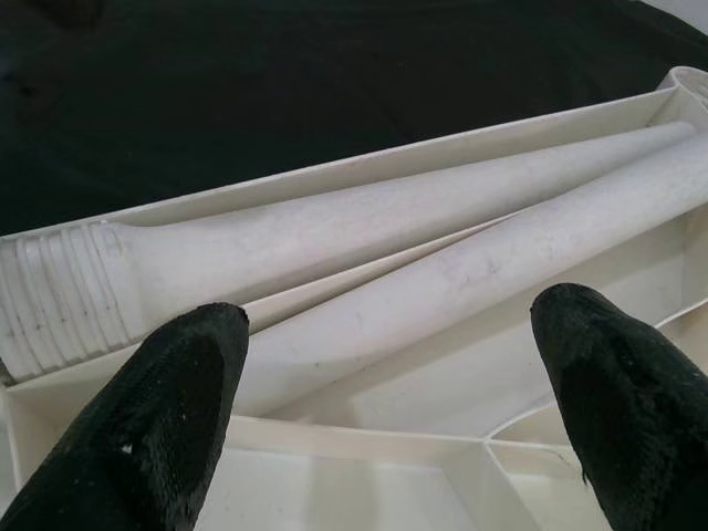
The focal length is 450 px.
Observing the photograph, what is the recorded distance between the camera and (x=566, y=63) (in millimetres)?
382

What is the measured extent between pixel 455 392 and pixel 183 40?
270 millimetres

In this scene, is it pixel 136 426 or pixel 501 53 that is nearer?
pixel 136 426

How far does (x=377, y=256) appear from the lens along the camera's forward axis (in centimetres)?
18.2

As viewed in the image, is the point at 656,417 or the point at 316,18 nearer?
the point at 656,417

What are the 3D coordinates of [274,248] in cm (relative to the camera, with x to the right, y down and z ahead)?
(-2.9, -0.5, 16.4)

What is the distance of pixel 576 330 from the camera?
82mm

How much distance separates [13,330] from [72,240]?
0.031 metres

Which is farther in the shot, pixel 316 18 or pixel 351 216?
pixel 316 18

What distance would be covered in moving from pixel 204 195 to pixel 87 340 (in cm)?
6.5

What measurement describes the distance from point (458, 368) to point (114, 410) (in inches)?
5.99

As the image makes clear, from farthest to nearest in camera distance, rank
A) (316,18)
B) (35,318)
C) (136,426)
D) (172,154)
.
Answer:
(316,18) > (172,154) > (35,318) > (136,426)

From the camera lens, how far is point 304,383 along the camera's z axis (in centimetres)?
16.0

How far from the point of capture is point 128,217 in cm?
15.9

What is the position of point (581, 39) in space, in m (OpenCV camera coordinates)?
(0.211, -0.207, 0.417)

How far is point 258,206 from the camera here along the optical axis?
0.173 meters

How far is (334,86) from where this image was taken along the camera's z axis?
0.294 meters

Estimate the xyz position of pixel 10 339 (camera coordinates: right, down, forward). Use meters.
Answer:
(-0.102, 0.023, 0.132)

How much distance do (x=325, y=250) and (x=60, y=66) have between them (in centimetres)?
20.4

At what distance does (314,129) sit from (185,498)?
22.6 centimetres

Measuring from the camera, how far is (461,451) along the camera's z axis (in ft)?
0.525

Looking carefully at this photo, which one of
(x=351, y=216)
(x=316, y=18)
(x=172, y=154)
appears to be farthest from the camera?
(x=316, y=18)

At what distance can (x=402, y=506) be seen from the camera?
16.0 cm
